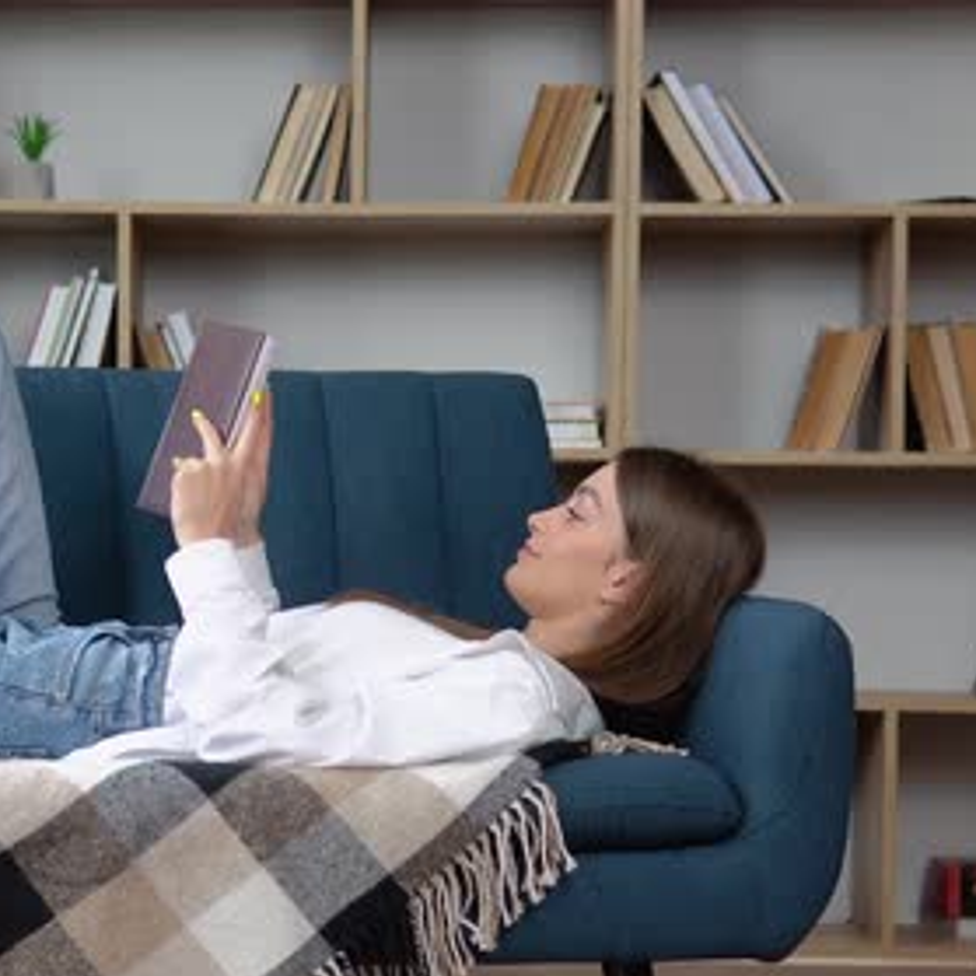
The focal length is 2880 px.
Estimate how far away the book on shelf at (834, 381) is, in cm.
447.3
